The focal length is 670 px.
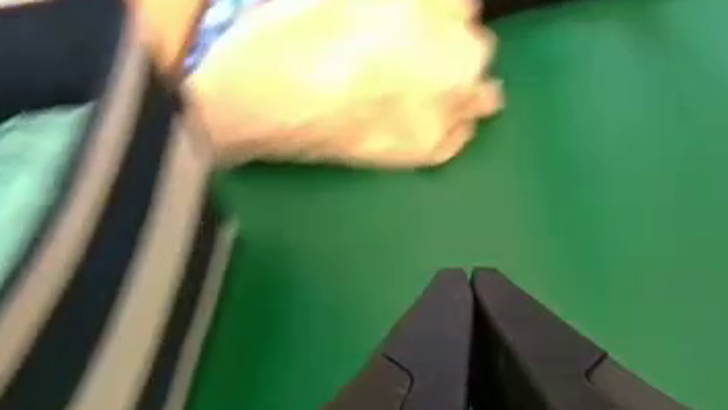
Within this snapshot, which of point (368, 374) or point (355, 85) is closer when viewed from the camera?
point (368, 374)

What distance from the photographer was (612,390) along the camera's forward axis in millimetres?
66

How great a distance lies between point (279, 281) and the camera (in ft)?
2.00

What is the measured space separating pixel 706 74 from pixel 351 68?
12.88 inches

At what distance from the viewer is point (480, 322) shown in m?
0.09

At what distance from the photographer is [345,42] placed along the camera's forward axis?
65.5 centimetres

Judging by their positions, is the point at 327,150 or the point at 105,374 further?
the point at 327,150

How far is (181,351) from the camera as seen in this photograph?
53.1 cm

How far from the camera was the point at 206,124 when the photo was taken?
70.0cm

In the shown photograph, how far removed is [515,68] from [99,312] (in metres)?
0.47

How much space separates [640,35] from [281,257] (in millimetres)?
417

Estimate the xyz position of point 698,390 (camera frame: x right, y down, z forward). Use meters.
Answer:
(0.216, 0.120, 0.422)

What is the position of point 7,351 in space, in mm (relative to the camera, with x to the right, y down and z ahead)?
(-174, 72, 330)

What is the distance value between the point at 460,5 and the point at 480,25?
7.0cm

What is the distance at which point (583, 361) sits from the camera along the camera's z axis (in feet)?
0.24

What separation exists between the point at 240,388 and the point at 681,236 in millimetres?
368

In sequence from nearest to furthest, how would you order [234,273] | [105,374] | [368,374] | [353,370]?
[368,374]
[105,374]
[353,370]
[234,273]

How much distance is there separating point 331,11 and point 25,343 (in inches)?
17.42

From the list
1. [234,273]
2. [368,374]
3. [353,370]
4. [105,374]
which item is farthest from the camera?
[234,273]

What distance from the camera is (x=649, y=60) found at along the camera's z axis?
2.051 ft

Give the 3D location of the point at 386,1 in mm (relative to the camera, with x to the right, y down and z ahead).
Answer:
(24, -213, 687)

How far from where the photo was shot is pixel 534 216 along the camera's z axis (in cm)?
55.5

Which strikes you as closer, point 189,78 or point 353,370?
point 353,370
